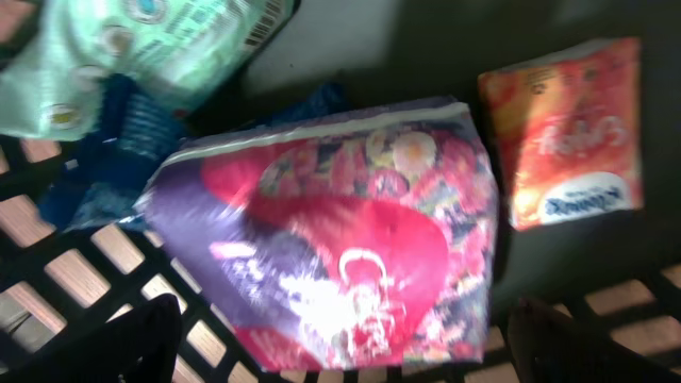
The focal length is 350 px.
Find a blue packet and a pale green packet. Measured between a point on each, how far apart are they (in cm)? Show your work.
Blue packet: at (135, 136), depth: about 13.8 cm
Pale green packet: at (178, 43), depth: about 12.8 cm
Difference in the image plane: about 4.0 cm
Depth difference = 13.8 - 12.8 = 1.0 cm
Total distance = sqrt(difference in the image plane^2 + depth difference^2) = sqrt(4.0^2 + 1.0^2) = 4.1 cm
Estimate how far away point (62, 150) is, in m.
0.162
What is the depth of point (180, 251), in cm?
12.4
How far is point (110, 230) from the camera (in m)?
0.172
